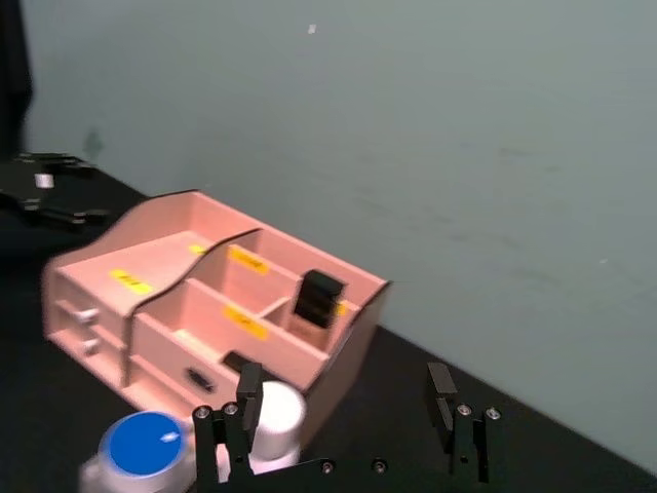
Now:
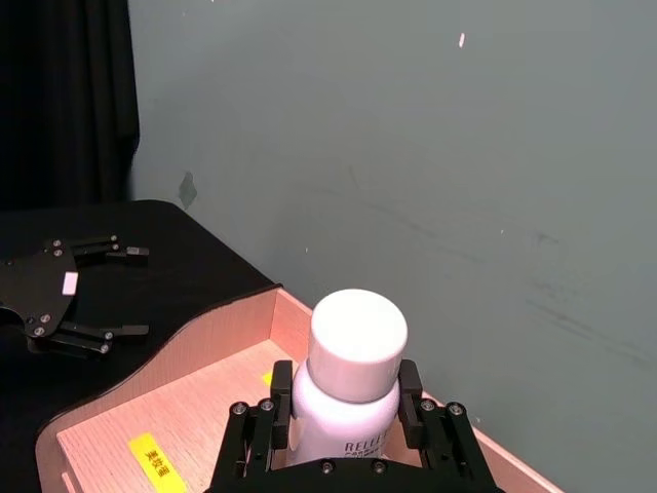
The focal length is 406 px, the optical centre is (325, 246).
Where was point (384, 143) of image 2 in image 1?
[264, 99]
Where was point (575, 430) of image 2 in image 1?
[387, 278]
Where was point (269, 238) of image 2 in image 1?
[176, 180]
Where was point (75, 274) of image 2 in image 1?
[48, 175]
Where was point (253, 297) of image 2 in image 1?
[178, 195]
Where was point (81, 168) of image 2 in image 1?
out of view
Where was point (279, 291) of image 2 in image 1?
[196, 193]
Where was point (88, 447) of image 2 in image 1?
[82, 273]
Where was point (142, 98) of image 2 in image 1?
[35, 55]
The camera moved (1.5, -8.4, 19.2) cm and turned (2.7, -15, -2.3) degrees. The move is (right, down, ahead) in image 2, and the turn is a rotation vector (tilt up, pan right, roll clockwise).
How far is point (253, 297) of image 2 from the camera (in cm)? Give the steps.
Same point in image 1: (178, 195)
Lens distortion: small
Corrected for the turn = (178, 195) rotated by (-2.7, 15, 2.3) degrees = (292, 213)
Disparity in y = 213 - 297 = -84 px
Pixels from centre = 213 - 246 = -33 px
Depth = (focal length * move down - pixels from centre * move ahead) / disparity = (406 * (-8.4) - (-33) * 19.2) / (-84) = (-3410.4 - (-633.6)) / (-84) = -2776.8 / (-84) = 33.1 cm
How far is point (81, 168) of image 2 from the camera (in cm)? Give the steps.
Same point in image 1: out of view, so can't triangulate
Estimated depth ~ 85.6 cm
